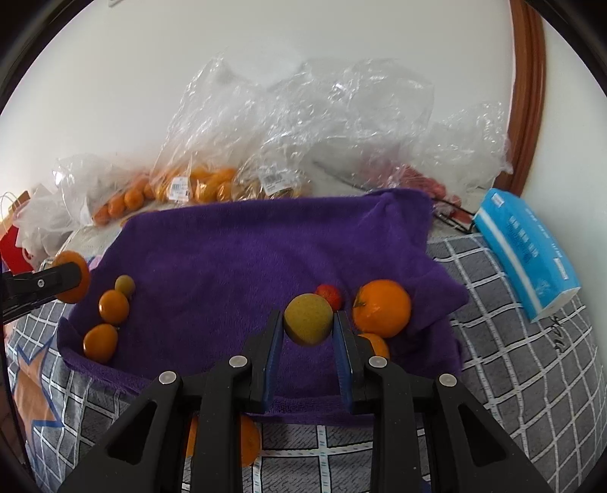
<question>Is the yellow-green fruit near (308, 315) too wide to fit between gripper fingers that open to 4 cm?</question>
<answer>Nope</answer>
<question>Would carrying the yellow-green fruit near (308, 315) to the small red fruit near (334, 293) move it farther from the camera or closer to the camera?</question>
<answer>Farther</answer>
